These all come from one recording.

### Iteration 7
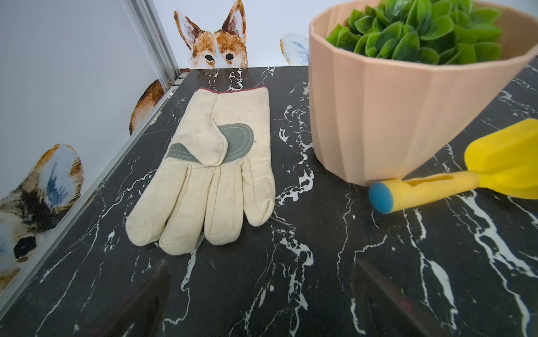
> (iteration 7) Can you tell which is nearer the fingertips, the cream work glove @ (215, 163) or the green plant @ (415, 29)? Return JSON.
{"estimate": "cream work glove"}
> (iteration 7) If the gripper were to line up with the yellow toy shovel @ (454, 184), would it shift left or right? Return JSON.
{"estimate": "right"}

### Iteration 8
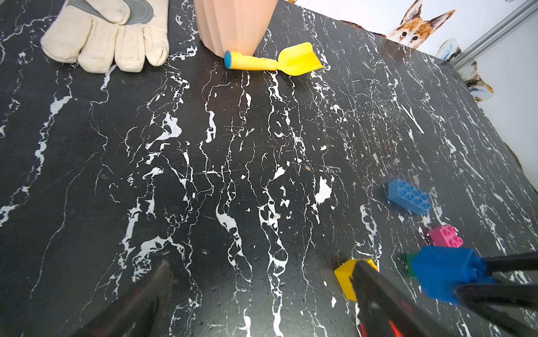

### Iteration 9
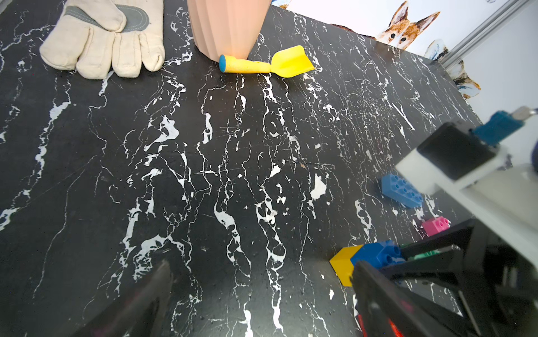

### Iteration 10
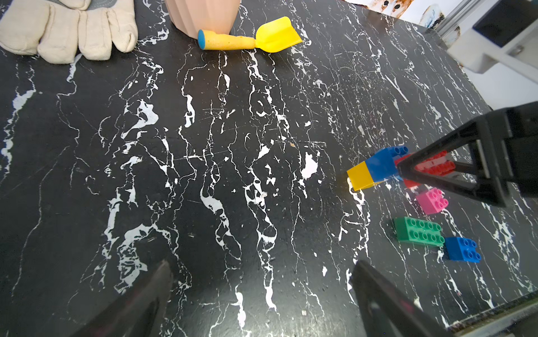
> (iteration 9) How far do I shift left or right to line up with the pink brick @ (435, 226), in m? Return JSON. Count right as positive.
{"right_m": 0.283}
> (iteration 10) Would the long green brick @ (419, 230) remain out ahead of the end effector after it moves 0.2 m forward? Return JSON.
{"estimate": false}
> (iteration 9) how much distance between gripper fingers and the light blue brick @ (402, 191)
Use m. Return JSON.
{"estimate_m": 0.320}
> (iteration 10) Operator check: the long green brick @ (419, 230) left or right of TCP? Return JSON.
{"estimate": "right"}
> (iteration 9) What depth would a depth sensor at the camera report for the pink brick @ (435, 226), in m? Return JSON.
{"estimate_m": 0.309}
